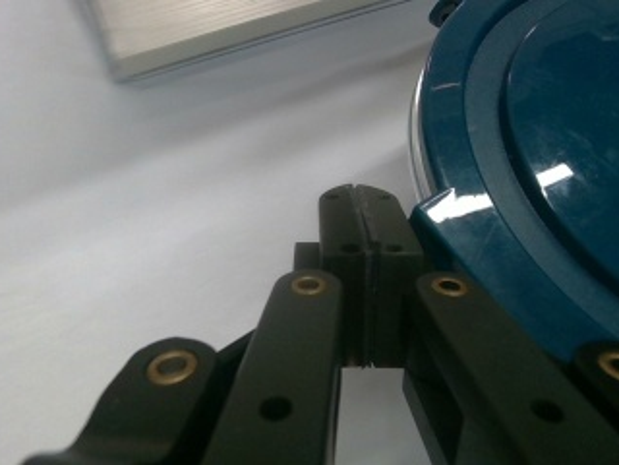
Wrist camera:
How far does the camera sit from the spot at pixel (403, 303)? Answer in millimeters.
Roughly 81 mm from the viewpoint.

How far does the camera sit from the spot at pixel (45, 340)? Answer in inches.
Its depth is about 5.4 in.

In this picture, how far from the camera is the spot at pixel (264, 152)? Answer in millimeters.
171 mm, roughly.

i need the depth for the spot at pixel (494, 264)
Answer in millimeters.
I'd estimate 89 mm.

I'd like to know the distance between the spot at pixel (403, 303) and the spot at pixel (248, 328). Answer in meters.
0.070 m

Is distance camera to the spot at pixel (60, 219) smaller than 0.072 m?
no

